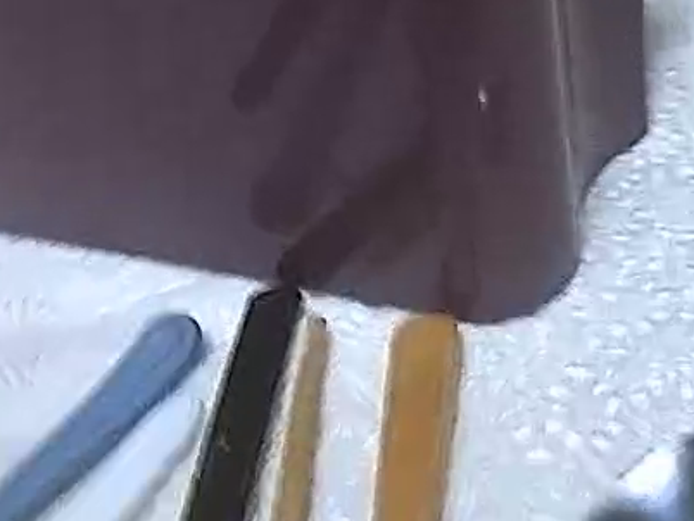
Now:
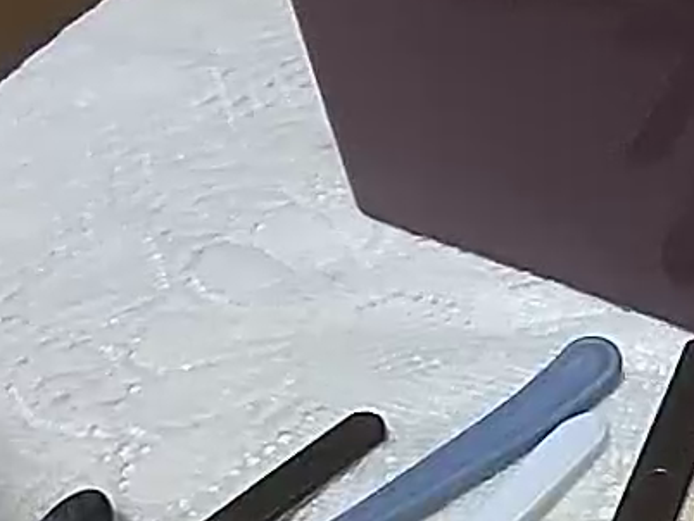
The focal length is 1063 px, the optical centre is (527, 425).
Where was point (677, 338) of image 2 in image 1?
[247, 294]
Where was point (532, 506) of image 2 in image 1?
[120, 512]
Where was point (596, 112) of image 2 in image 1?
[115, 66]
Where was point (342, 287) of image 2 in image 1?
out of view
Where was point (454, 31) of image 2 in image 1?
out of view
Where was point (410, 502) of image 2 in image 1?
out of view
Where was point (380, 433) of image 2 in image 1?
out of view
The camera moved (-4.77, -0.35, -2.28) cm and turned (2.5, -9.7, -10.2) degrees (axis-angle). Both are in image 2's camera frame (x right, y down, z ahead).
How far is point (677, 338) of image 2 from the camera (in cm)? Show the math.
Match in image 1: (247, 294)
Lens distortion: too large to triangulate
Estimated depth: about 24.8 cm
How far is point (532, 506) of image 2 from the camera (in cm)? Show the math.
Match in image 1: (120, 512)
Lens distortion: too large to triangulate
Estimated depth: about 22.0 cm
